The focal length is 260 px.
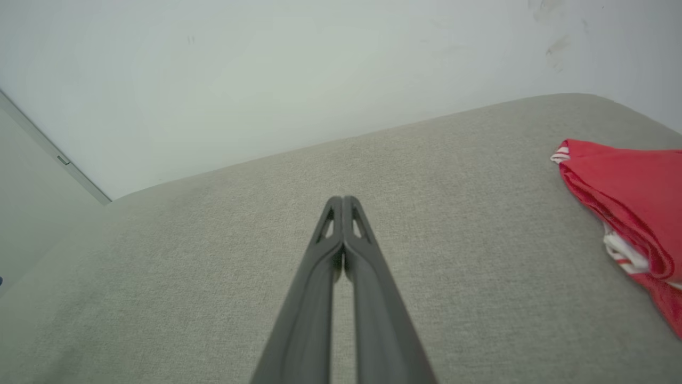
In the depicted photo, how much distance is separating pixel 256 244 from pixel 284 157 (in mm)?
238

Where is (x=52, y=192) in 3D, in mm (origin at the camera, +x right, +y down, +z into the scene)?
(-935, 16, 797)

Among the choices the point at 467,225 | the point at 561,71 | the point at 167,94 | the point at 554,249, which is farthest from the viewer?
the point at 167,94

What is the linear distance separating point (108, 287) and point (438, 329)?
1.342 feet

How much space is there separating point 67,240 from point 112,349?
0.43m

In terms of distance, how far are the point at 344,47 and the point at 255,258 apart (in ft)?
1.58

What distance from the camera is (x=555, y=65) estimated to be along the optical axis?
0.53 m

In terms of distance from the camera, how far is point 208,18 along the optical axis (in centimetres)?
55.4

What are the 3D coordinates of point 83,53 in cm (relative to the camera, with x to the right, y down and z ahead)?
(-65.0, -34.2, 62.4)

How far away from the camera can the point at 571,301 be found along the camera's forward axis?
0.580ft

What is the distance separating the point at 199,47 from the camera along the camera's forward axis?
59.0 centimetres

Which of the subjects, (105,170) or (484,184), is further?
(105,170)

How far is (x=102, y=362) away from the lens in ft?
0.82

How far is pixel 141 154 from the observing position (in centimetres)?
79.8

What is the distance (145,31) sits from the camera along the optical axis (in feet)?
1.91

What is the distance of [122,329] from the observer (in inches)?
10.72

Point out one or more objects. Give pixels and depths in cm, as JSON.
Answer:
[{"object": "garment", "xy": [628, 198], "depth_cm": 18.4}]

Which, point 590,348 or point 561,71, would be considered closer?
point 590,348
